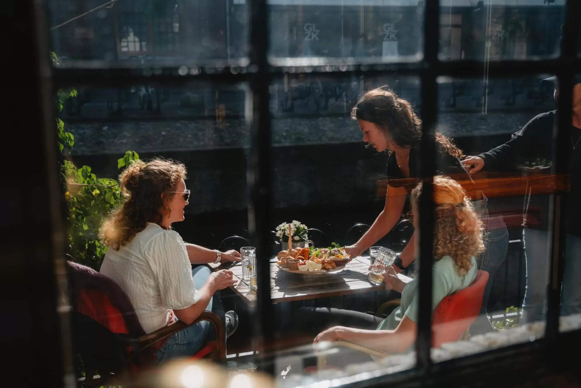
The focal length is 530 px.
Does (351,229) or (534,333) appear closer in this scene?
(534,333)

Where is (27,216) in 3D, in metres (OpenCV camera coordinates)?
(-0.35, 0.03, 0.70)

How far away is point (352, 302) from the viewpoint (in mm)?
3428

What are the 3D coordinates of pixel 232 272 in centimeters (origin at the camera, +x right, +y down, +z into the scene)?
(-28, 38, 256)

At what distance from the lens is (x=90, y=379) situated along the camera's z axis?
2.27 metres

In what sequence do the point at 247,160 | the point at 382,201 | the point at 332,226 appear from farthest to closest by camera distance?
1. the point at 332,226
2. the point at 382,201
3. the point at 247,160

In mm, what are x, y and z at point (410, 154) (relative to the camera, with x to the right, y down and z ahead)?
(466, -155, 2051)

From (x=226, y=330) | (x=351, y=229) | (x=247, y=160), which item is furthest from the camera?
(x=351, y=229)

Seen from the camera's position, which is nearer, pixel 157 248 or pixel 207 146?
pixel 157 248

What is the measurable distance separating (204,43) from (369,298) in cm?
278

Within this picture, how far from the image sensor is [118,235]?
2.21 m

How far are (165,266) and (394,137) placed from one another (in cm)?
111

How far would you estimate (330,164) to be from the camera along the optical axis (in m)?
14.6

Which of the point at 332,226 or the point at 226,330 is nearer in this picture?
the point at 226,330

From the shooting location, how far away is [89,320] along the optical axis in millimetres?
1969

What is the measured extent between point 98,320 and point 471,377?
1458 mm

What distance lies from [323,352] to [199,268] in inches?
59.2

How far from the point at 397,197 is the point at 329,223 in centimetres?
947

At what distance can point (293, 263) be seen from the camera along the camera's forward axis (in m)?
2.77

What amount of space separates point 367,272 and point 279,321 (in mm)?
542

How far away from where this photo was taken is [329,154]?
1453 cm

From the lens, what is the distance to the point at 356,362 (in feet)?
5.72

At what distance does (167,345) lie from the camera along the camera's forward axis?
7.41ft
